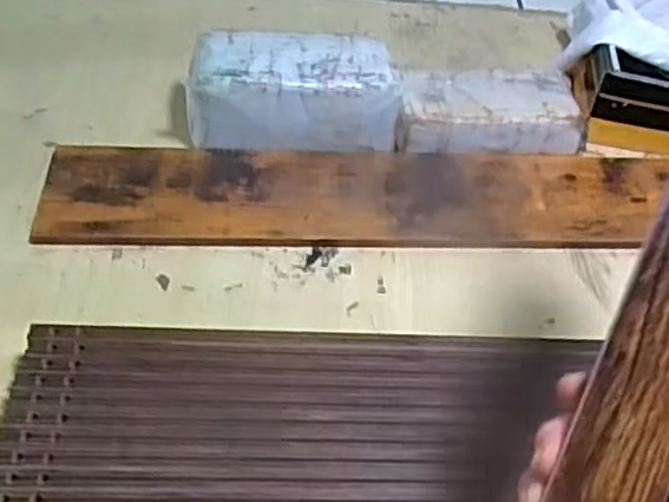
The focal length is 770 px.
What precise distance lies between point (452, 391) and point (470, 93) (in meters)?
0.392

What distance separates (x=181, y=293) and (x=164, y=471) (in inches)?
8.17

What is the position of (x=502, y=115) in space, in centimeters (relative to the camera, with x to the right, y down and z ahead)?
(18.1, -14.7, 83.4)

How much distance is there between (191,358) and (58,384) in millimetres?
96

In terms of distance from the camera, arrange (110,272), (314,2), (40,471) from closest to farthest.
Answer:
(40,471)
(110,272)
(314,2)

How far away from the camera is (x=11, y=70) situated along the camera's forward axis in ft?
2.909

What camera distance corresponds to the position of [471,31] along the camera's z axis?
1.077 metres

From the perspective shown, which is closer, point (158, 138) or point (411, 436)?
point (411, 436)

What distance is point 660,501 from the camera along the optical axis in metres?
0.279

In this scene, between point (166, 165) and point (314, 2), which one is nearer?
point (166, 165)

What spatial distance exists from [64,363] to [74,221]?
0.646ft

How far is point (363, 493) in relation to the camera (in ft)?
1.707

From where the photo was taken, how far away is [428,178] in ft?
2.696

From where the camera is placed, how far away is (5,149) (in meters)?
0.792

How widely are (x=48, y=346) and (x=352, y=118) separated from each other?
1.266 feet

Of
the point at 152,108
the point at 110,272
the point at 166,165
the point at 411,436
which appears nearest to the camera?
the point at 411,436

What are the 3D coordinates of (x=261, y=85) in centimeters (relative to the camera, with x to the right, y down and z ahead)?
(-7.3, -16.5, 77.1)

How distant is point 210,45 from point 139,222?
0.205 metres

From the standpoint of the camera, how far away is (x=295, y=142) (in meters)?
0.801

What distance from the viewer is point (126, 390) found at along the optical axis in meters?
0.552

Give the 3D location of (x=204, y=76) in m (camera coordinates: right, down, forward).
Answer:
(-0.128, -0.172, 0.757)

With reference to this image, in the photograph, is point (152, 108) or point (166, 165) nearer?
point (166, 165)

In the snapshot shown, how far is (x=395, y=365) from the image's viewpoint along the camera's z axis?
23.46 inches
